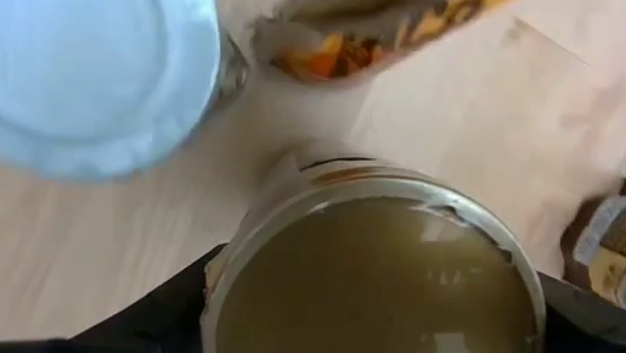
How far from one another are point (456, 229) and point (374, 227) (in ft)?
0.046

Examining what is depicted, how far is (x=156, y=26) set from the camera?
6.2 centimetres

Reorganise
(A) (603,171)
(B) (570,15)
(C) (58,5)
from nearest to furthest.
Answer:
(C) (58,5), (B) (570,15), (A) (603,171)

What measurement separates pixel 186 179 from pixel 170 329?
0.113 metres

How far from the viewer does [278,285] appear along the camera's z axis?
6.7 centimetres

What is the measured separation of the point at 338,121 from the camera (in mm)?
178

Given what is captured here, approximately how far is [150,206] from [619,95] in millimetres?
235

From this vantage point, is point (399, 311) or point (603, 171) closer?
point (399, 311)

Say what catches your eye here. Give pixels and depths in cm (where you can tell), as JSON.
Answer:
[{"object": "tan-lidded jar", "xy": [379, 297], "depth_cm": 6.8}, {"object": "dark sachet", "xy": [406, 17]}]

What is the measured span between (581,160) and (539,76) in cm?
5.2

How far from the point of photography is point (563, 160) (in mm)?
203

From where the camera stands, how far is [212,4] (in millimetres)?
63

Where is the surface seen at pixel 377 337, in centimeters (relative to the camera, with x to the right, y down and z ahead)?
(1.1, 2.9, 6.9)

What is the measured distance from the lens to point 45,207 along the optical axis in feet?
0.530

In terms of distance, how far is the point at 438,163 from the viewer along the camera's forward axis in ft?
0.625

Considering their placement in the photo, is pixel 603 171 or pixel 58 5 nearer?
pixel 58 5

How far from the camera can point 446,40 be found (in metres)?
0.180

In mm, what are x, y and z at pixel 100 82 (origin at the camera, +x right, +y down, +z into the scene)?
(-33, -15, 61)
